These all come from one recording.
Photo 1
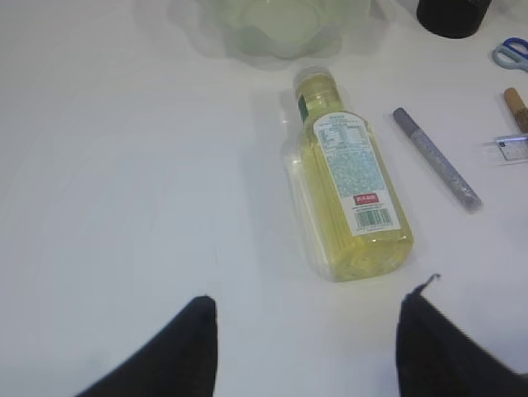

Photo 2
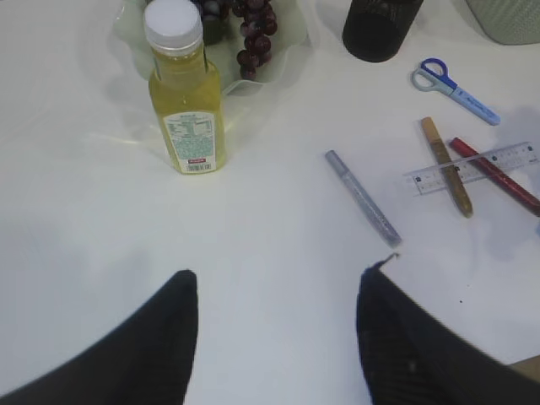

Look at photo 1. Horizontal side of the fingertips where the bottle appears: right
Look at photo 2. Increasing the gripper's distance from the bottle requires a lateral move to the right.
